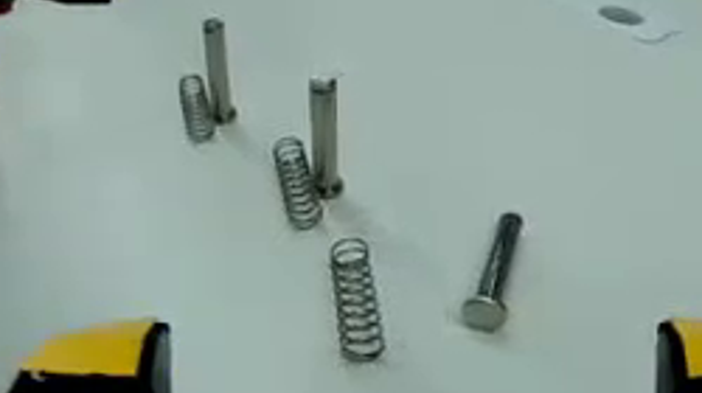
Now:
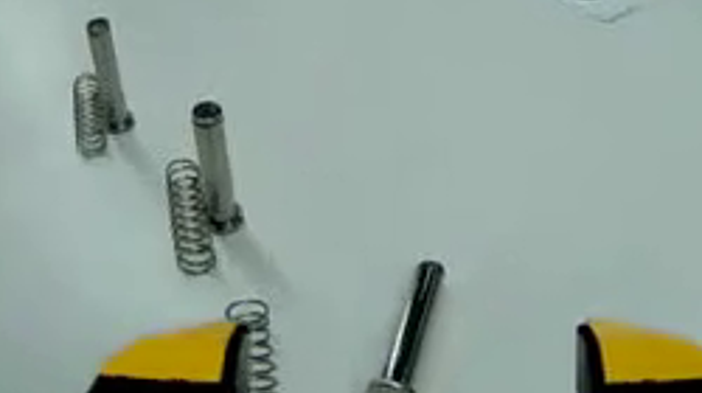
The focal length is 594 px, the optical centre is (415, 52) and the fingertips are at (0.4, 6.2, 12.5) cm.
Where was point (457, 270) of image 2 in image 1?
[532, 224]
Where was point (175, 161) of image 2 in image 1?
[282, 139]
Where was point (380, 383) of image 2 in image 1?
[475, 300]
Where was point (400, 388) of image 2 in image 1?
[494, 304]
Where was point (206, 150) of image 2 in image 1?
[320, 118]
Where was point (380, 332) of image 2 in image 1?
[468, 270]
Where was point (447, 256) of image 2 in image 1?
[524, 212]
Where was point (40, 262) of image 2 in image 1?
[154, 223]
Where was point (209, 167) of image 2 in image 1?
[320, 135]
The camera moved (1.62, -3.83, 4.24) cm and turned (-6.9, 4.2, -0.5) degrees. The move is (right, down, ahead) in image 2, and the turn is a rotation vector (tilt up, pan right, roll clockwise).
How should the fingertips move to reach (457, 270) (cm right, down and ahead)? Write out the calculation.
In image 1: (532, 224)
Lens distortion: small
Corrected for the turn = (532, 224) rotated by (6.9, -4.2, 0.5) degrees = (484, 148)
Shift in y = 148 - 270 = -122 px
Pixels from centre = 148 - 52 = 96 px
Depth = (focal length · move down - pixels from centre · move ahead) / shift = (594 · (-3.83) - 96 · 4.24) / (-122) = (-2275.02 - 407.04) / (-122) = -2682.06 / (-122) = 22.0 cm
Right of the camera ≈ 1.6 cm
Down from the camera ≈ 8.5 cm
From the fingertips = (right, down, depth) - fingertips = (1.6, 8.5, 22.0) - (0.4, 6.2, 12.5) = (1.2, 2.3, 9.5) cm
Between the fingers? no
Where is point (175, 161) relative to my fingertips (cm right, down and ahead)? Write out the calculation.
In image 1: (282, 139)
Lens distortion: large, but it mostly cancels out here
Corrected for the turn = (282, 139) rotated by (6.9, -4.2, 0.5) degrees = (237, 66)
Shift in y = 66 - 161 = -95 px
Pixels from centre = 66 - 52 = 14 px
Depth = (focal length · move down - pixels from centre · move ahead) / shift = (594 · (-3.83) - 14 · 4.24) / (-95) = (-2275.02 - 59.36) / (-95) = -2334.38 / (-95) = 24.6 cm
Right of the camera ≈ -10.6 cm
Down from the camera ≈ 4.8 cm
From the fingertips = (right, down, depth) - fingertips = (-10.6, 4.8, 24.6) - (0.4, 6.2, 12.5) = (-11.0, -1.4, 12.1) cm
Between the fingers? no
